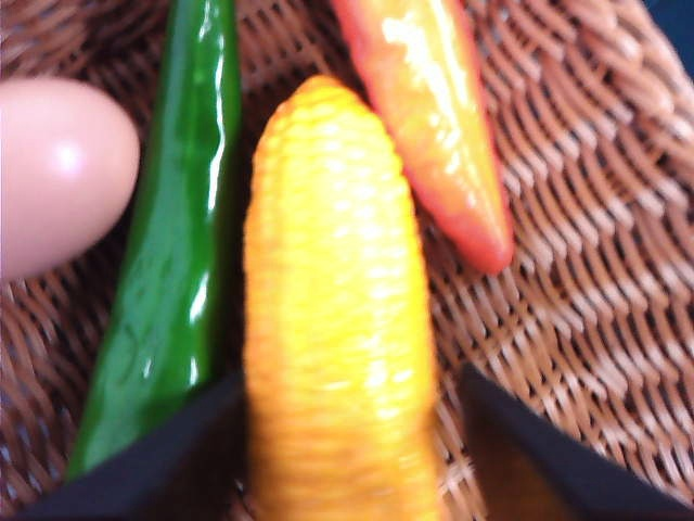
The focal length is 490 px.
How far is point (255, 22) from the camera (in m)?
0.160
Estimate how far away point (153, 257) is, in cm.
12.4
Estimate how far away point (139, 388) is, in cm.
11.7
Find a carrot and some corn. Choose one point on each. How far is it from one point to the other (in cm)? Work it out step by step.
Carrot: pixel (434, 119), depth ≈ 12.2 cm
Corn: pixel (337, 326), depth ≈ 10.3 cm
Difference across the image ≈ 5.4 cm
Depth difference = 12.2 − 10.3 = 1.9 cm
Total distance = √(difference across the image² + depth difference²) = √(5.4² + 1.9²) = 5.7 cm
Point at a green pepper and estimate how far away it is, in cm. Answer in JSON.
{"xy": [174, 249], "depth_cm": 12.4}
